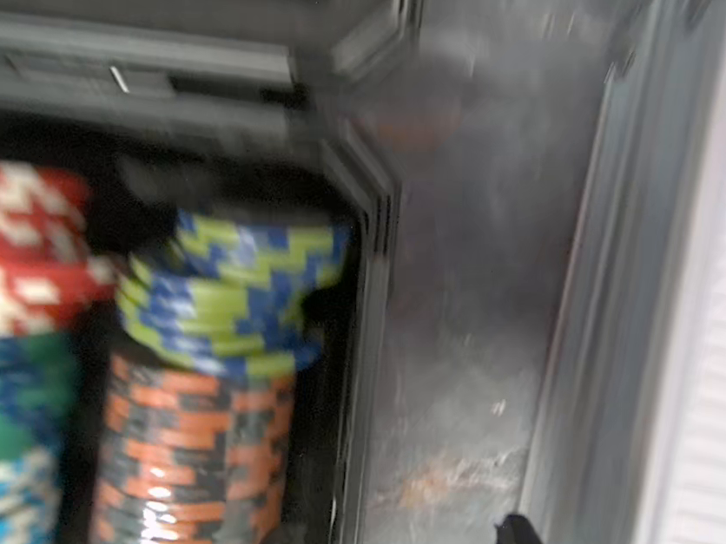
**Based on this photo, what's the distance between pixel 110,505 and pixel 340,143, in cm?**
8.5 centimeters

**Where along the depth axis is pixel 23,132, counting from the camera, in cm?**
14.5 centimeters

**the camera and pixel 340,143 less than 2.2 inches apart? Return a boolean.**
False

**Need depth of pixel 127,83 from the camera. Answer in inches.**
5.1 inches

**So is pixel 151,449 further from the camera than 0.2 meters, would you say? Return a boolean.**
False

